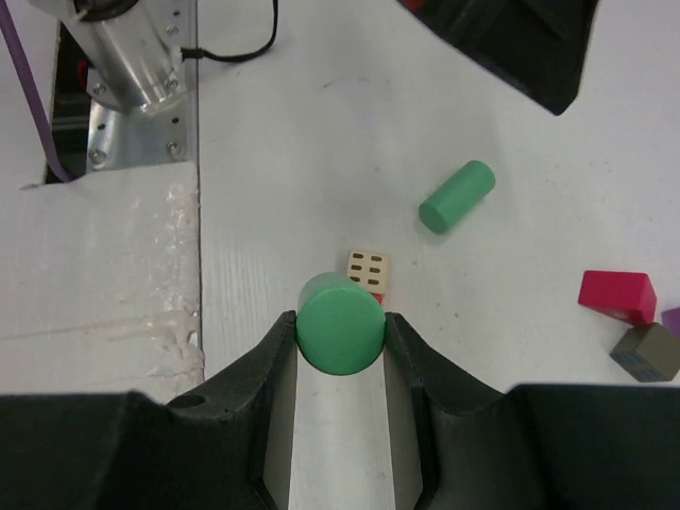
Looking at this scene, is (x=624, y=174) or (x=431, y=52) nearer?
(x=624, y=174)

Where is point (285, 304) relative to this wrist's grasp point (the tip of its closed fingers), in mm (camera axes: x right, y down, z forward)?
(-45, 13, 158)

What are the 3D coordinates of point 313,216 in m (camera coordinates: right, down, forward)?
(-0.027, -0.036, 0.331)

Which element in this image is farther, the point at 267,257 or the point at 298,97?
the point at 298,97

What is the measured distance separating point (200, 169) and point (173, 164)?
0.020 meters

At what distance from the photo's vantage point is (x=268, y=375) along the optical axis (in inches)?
3.51

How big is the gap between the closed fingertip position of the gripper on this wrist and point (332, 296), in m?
0.018

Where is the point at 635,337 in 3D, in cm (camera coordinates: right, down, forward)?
(20.3, 5.4, 29.2)

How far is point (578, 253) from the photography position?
330mm

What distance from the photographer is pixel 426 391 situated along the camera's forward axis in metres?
0.078

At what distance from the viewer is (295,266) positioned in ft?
1.040

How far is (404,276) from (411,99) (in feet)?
0.545

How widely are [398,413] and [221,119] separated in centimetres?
32.5

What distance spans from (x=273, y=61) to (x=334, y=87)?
2.46 inches

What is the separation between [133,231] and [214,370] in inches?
4.88

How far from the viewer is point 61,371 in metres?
0.282

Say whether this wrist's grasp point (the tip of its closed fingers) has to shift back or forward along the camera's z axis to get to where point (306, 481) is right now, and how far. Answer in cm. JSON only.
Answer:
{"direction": "forward", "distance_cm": 12.0}

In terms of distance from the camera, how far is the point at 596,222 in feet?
1.113

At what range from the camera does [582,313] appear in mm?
314

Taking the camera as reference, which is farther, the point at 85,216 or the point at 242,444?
the point at 85,216

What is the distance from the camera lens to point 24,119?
347 millimetres

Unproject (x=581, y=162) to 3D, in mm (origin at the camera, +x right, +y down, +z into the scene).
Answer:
(201, -86, 357)

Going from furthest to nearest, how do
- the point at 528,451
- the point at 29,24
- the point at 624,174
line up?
the point at 29,24 > the point at 624,174 > the point at 528,451

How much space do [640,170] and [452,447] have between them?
401 mm

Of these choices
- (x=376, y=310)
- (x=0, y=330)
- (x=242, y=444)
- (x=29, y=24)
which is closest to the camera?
(x=242, y=444)

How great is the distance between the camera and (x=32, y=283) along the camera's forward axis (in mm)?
302

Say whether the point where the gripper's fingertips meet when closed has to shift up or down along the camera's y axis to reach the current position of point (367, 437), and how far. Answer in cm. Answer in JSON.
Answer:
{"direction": "down", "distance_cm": 10.0}
